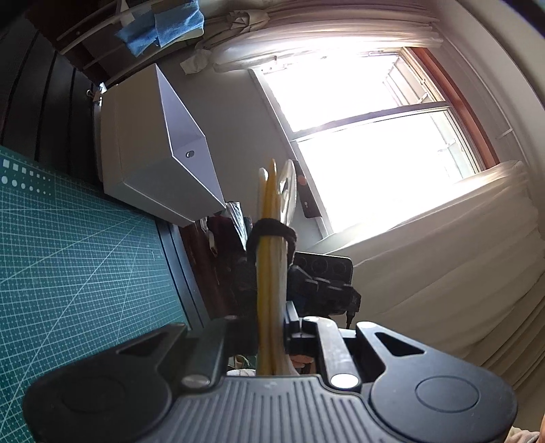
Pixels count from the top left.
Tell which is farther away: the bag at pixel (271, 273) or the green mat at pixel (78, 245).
the green mat
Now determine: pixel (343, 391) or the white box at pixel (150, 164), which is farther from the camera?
the white box at pixel (150, 164)
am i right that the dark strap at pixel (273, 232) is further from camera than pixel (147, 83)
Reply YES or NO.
NO
